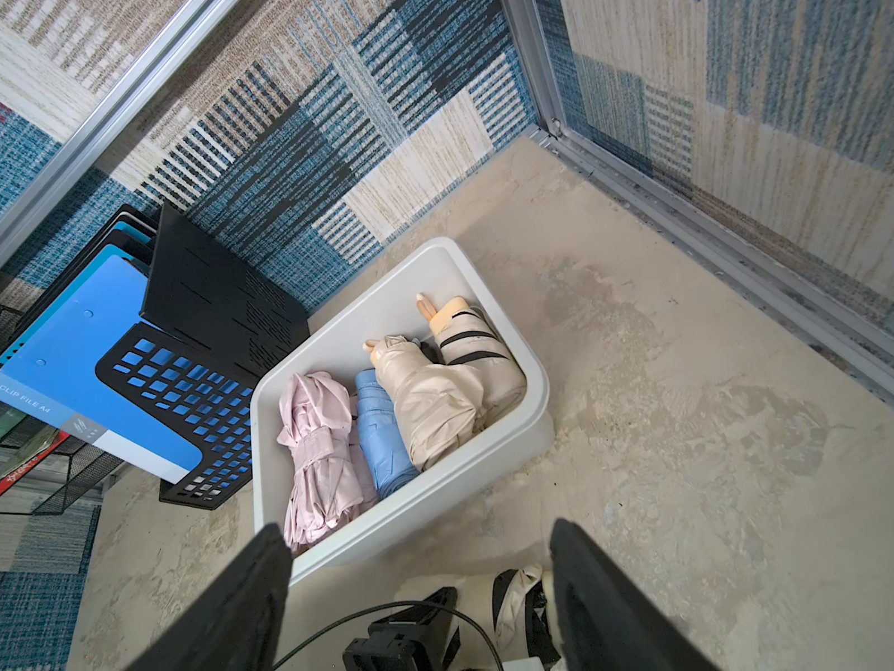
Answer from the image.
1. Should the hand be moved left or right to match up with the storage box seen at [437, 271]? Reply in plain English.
Confirmed: right.
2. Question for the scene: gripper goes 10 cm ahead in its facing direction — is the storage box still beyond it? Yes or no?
yes
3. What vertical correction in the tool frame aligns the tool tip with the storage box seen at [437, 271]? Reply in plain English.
Shift 4.4 cm down.
